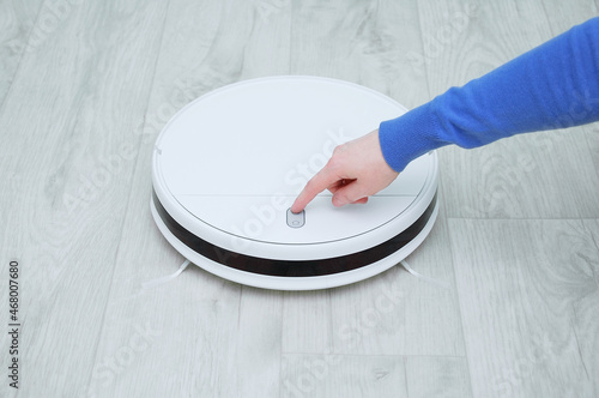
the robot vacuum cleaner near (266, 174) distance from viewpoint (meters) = 1.256
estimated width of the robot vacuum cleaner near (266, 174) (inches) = 13.8
